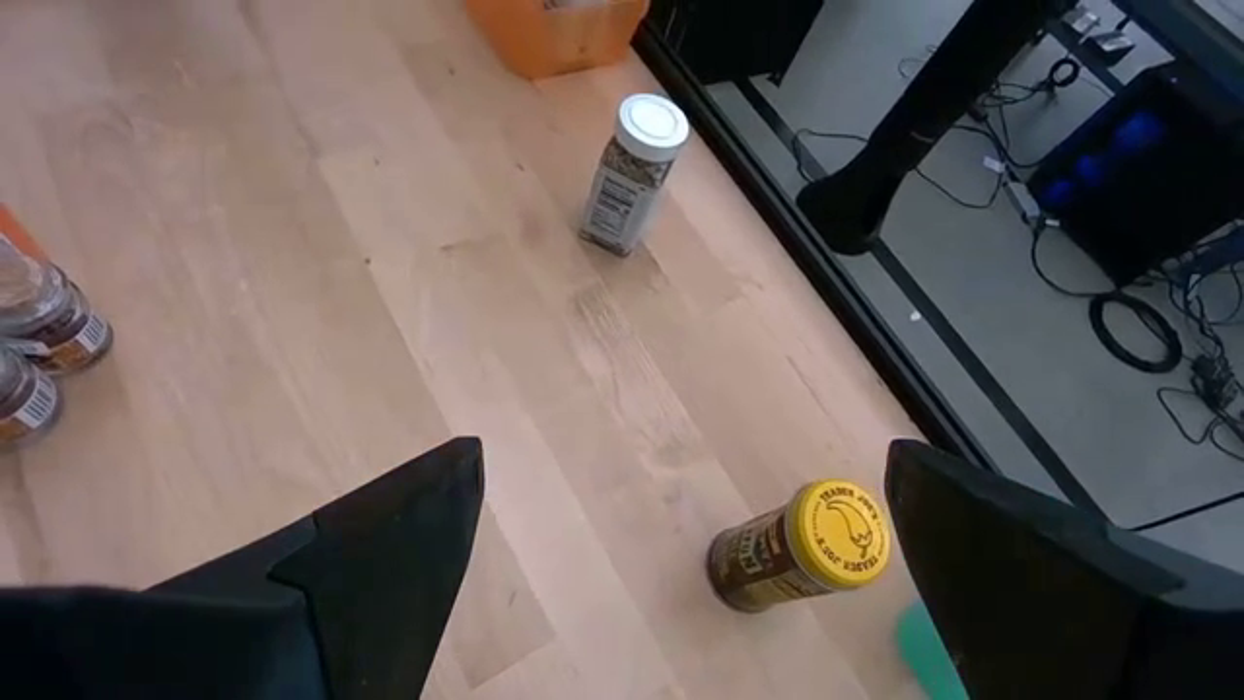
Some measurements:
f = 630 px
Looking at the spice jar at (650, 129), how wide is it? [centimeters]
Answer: Best guess: 4.1 cm.
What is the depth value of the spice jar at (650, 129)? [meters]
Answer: I'd say 0.374 m.
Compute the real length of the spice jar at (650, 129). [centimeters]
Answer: Approximately 10.9 cm.
